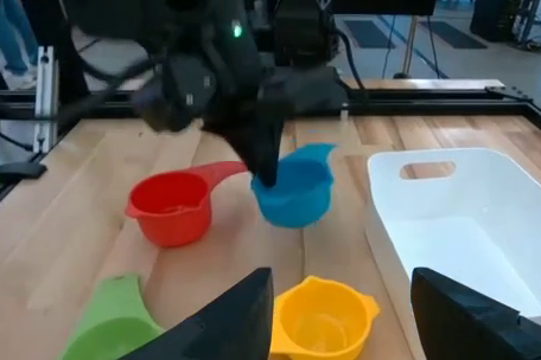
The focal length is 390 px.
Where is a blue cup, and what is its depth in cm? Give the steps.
Position in the image: (294, 203)
Endpoints: (259, 209), (331, 173)
Apparent span = √((331 - 259)² + (209 - 173)²) = 80 px
Actual span ≈ 7.2 cm
Depth = focal length × actual span / apparent span = 390 × 7.2 / 80 = 35.1 cm
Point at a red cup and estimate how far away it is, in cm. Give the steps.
Position in the image: (170, 201)
Endpoints: (181, 170), (195, 240)
Apparent span = √((195 - 181)² + (240 - 170)²) = 71 px
Actual span ≈ 7.4 cm
Depth = focal length × actual span / apparent span = 390 × 7.4 / 71 = 40.6 cm
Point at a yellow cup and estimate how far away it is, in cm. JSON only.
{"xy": [323, 315], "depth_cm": 30.2}
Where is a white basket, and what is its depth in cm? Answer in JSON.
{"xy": [473, 224], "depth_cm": 41.1}
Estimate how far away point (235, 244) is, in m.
0.39
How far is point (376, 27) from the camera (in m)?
4.49
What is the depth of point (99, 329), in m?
0.27
